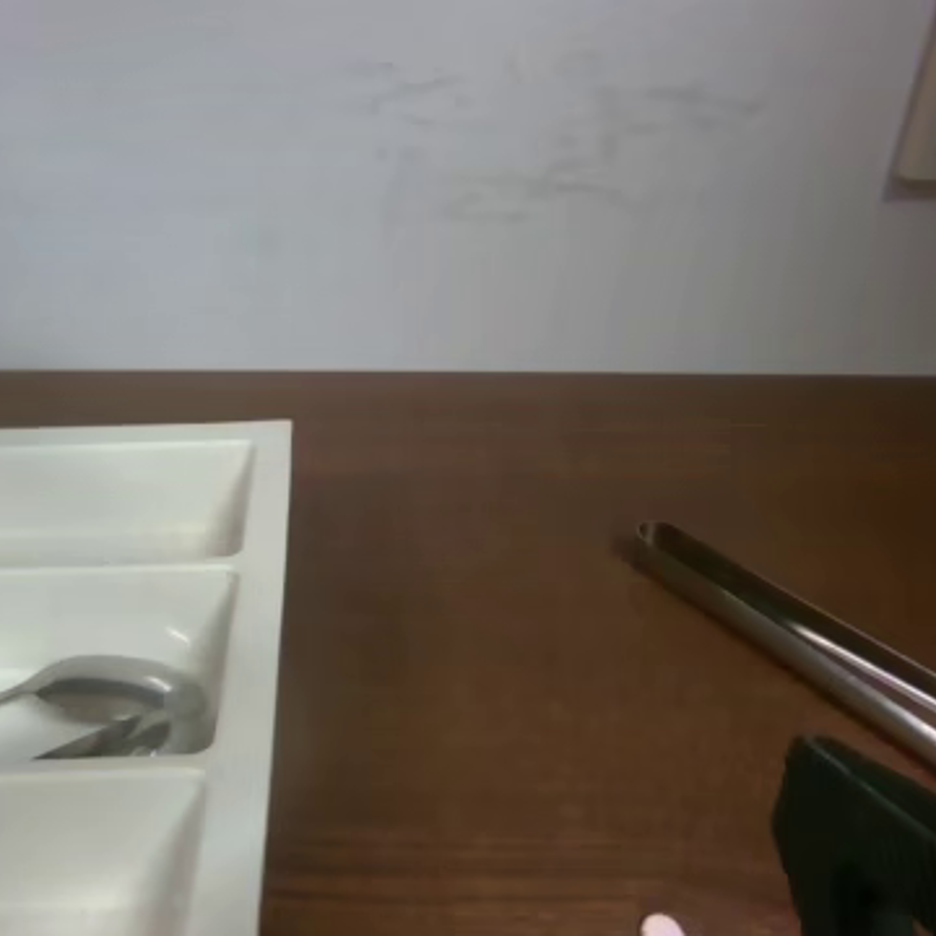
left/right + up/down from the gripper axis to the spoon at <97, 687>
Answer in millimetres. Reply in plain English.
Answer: To line the gripper up with the spoon at <97, 687> in its own frame, it should move 106 mm to the left and 145 mm down.
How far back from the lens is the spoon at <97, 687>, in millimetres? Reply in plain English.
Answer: Relative to the camera, the spoon at <97, 687> sits at a depth of 329 mm.
